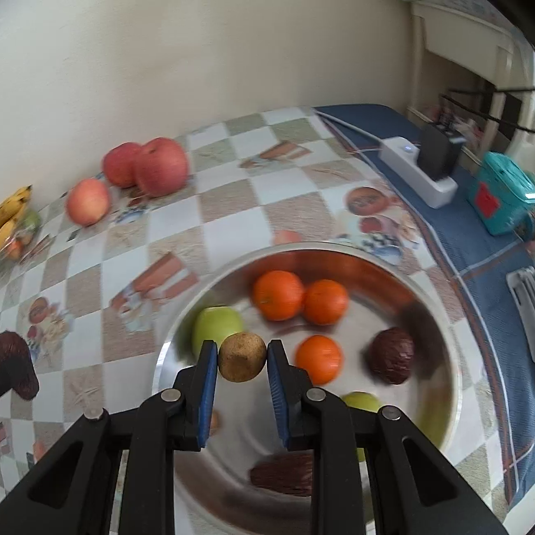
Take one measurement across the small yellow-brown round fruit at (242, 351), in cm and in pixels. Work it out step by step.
True size ≈ 2.5 cm
Edges: (242, 332), (242, 382)
Size in pixels = 382 - 332 = 50 px
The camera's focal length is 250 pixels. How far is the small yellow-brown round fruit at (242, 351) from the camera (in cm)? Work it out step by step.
Depth = focal length × true size / size in pixels = 250 × 2.5 / 50 = 12.5 cm
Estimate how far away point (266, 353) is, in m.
0.120
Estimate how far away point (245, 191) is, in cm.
27.8
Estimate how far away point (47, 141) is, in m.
0.314
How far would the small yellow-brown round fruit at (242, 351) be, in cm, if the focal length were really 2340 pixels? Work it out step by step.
Depth = focal length × true size / size in pixels = 2340 × 2.5 / 50 = 117.0 cm
